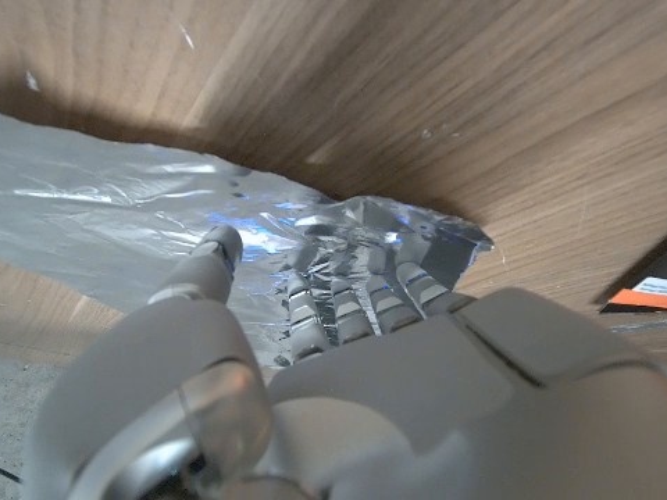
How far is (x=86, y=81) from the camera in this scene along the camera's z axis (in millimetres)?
127

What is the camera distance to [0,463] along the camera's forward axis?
689mm

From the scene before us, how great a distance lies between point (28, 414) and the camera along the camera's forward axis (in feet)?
2.468

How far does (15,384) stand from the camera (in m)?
0.764

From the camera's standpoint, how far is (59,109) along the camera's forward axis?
136 millimetres

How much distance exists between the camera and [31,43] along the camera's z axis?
117 mm
